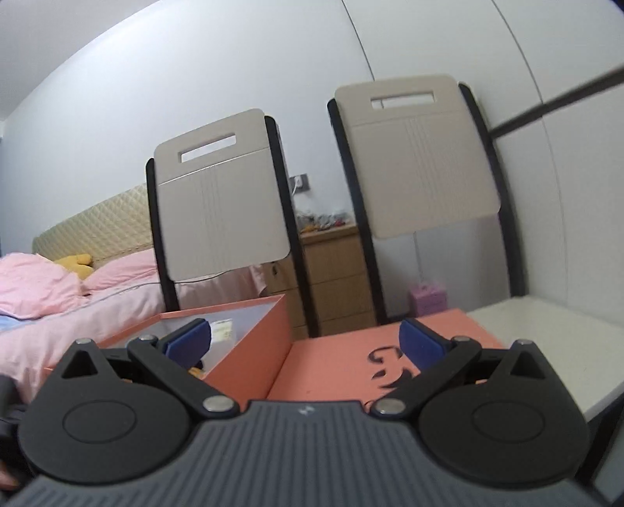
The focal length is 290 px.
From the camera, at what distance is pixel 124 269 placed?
1.001 m

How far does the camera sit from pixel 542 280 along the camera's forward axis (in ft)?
1.374

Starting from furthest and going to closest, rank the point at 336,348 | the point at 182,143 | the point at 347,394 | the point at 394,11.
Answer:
the point at 394,11, the point at 182,143, the point at 336,348, the point at 347,394

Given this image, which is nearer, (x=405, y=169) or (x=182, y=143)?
(x=405, y=169)

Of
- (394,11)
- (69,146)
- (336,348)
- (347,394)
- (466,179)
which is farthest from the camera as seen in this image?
(69,146)

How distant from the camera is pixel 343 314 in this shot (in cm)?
100.4

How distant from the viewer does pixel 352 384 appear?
1.018ft

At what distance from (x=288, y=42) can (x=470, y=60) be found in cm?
121.6

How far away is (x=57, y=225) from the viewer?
4.773 feet

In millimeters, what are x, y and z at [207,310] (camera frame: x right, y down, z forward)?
(-190, 115, 552)

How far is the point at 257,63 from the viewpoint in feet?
4.404

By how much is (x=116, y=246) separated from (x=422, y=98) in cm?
156.8

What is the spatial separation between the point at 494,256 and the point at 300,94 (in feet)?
3.918

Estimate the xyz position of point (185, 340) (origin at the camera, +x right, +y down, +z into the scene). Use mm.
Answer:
(-45, 34, 102)

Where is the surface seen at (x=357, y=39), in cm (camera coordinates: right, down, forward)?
(30.1, -117.5, 127.5)

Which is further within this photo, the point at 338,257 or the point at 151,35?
the point at 151,35

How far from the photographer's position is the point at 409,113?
1.690 feet

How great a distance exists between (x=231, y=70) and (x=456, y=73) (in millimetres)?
1256

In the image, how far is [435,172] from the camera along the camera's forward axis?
0.508 meters

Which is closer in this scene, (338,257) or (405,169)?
(405,169)

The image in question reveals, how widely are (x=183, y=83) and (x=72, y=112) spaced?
3.375 feet

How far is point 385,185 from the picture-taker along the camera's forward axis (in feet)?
1.705

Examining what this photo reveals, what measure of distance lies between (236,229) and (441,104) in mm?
506
